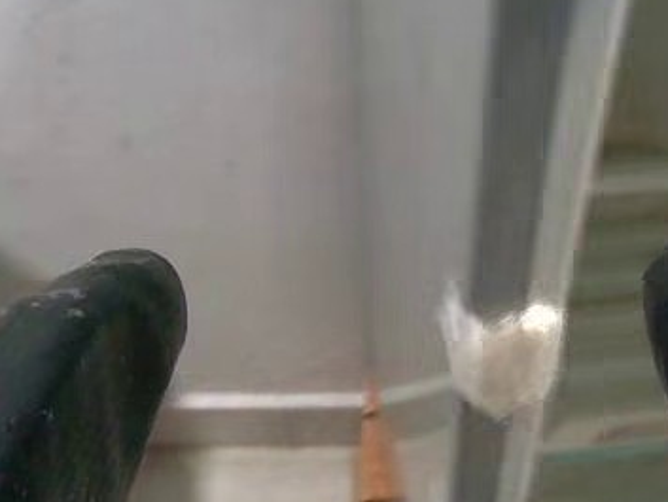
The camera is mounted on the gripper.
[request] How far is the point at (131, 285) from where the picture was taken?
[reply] It's about 8.6 centimeters away.
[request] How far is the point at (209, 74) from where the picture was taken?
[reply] It's about 66.9 centimeters away.
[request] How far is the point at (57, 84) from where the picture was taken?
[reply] It's about 68.4 centimeters away.
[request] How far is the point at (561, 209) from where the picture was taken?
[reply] It's about 19.9 centimeters away.
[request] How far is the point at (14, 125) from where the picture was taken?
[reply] It's about 71.3 centimeters away.
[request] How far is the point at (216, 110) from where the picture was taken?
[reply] It's about 69.1 centimeters away.
